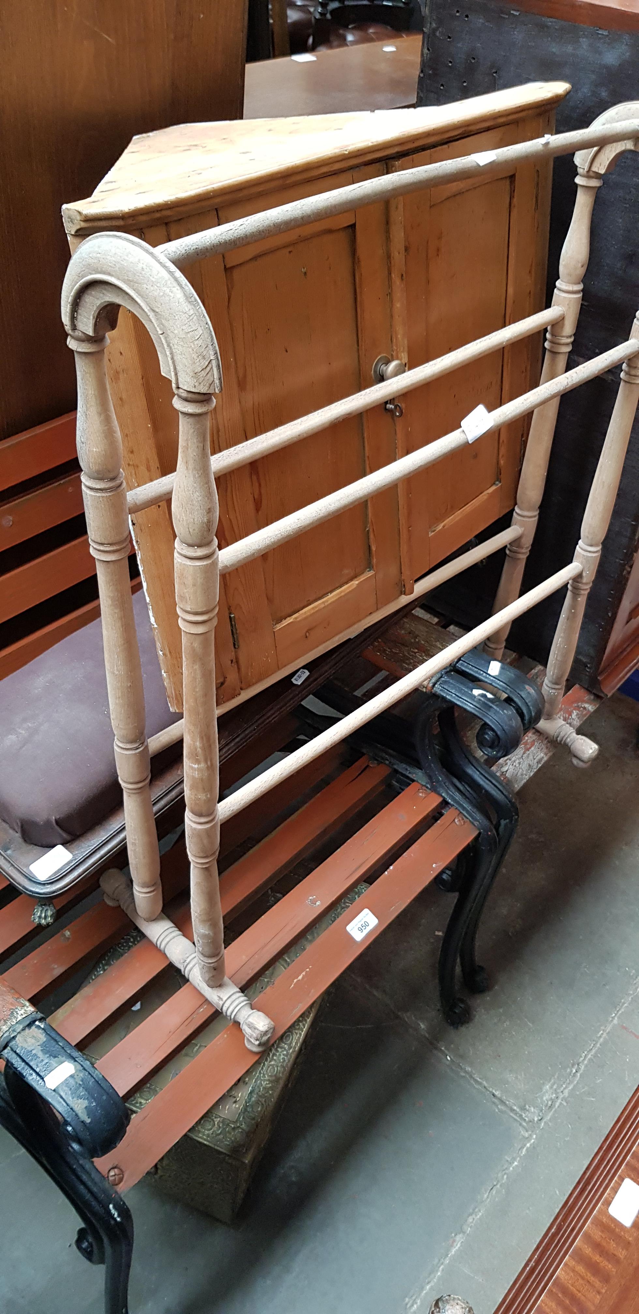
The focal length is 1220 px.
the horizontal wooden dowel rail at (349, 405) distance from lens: 145 centimeters
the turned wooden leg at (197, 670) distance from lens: 128 centimeters
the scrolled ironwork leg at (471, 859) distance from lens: 196 centimeters
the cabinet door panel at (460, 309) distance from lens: 170 centimeters
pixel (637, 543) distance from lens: 206 centimeters
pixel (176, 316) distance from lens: 108 centimeters
